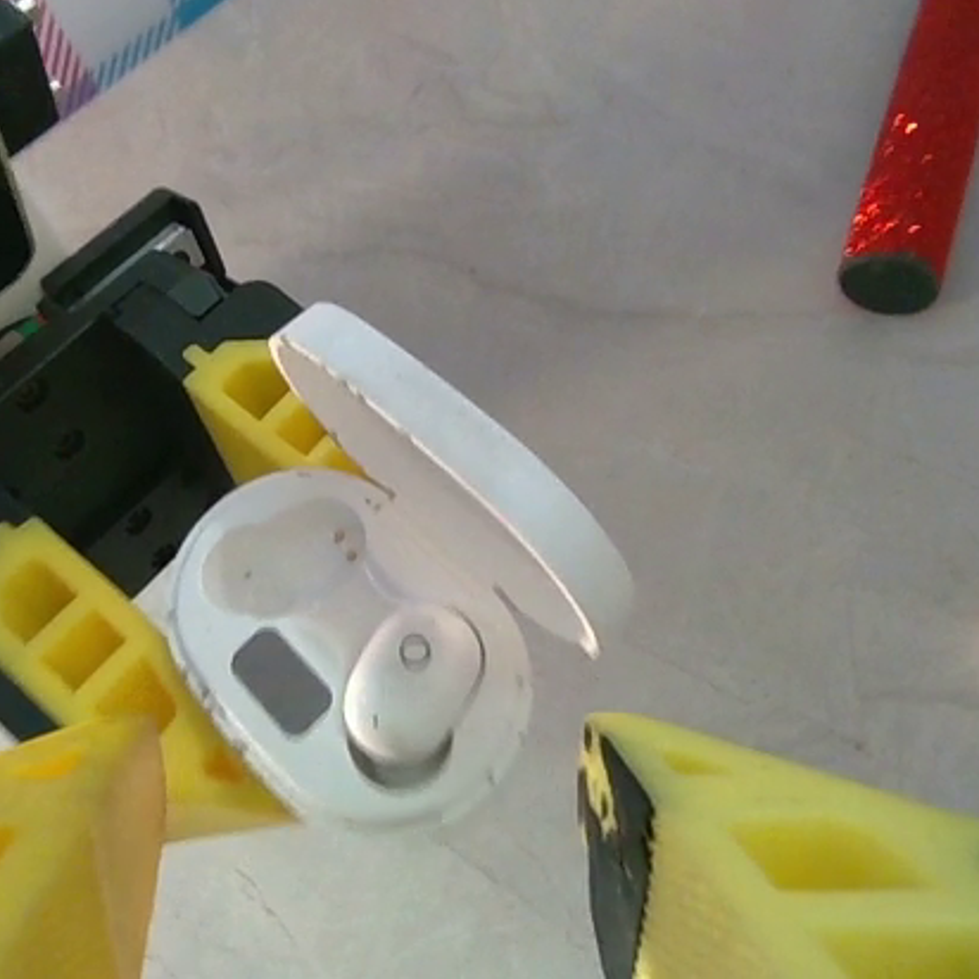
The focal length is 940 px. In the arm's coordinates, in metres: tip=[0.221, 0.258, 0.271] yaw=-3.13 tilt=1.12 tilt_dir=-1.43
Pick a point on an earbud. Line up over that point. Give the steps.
Earbud: pixel (417, 676)
Spot straight below the gripper: (433, 836)
Gap right in the picture: about 0.000 m
Gap up in the picture: about 0.018 m
Picture right, in the arm's axes = (cos(yaw), sin(yaw)) = (cos(-3.13), sin(-3.13)) = (-1.000, -0.012)
Picture up, in the arm's axes = (-sin(yaw), cos(yaw)) = (0.012, -1.000)
Move = gap right * picture right + gap up * picture up = 0.000 * (-1.000, -0.012) + 0.018 * (0.012, -1.000) = (0.000, -0.018) m
Goal = tip + move = (0.221, 0.258) + (0.000, -0.018) = (0.221, 0.240) m
Length of the move = sqrt(0.000^2 + (-0.018)^2) = 0.018 m
Already lined up (within 0.02 m)? 0.018 < 0.02, so yes
